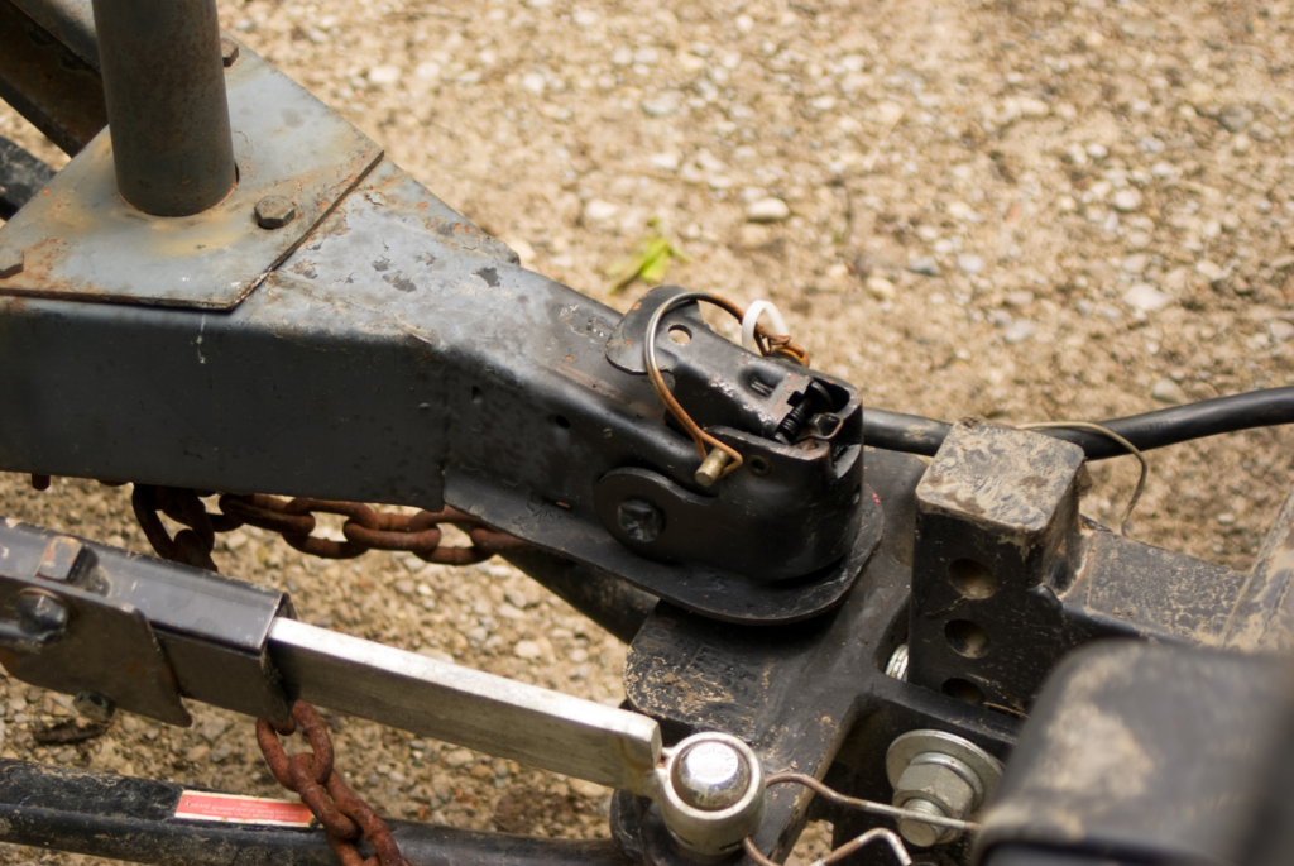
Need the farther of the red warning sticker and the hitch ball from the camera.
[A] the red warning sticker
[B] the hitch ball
[A]
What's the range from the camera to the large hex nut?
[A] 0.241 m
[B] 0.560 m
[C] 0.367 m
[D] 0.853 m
[D]
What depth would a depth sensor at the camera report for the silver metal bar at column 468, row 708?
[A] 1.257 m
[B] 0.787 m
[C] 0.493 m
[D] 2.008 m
[B]
